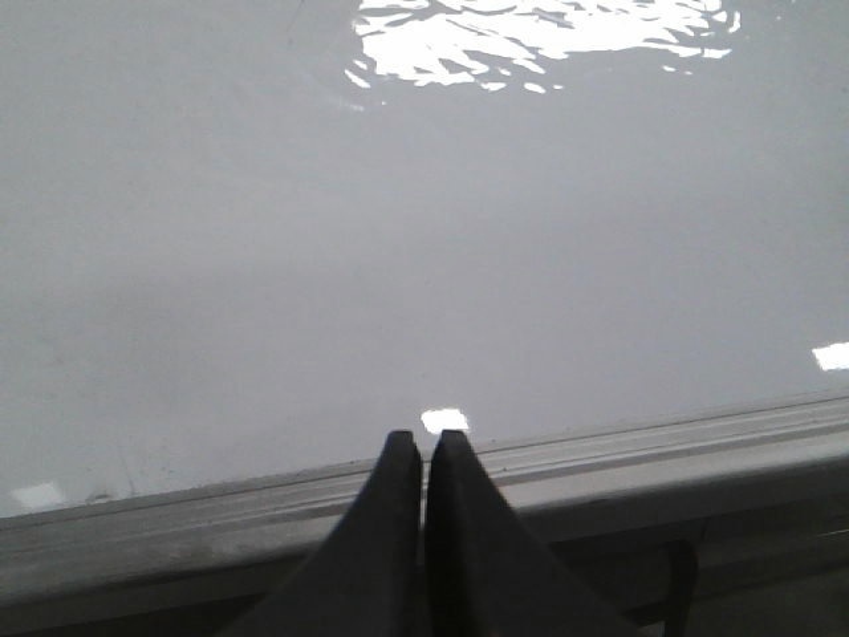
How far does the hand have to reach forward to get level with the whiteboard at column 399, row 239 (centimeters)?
approx. 7.2 cm
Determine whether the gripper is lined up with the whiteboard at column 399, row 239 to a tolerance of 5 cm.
yes
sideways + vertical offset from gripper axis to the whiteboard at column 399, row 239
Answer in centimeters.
left 0.5 cm and up 2.4 cm
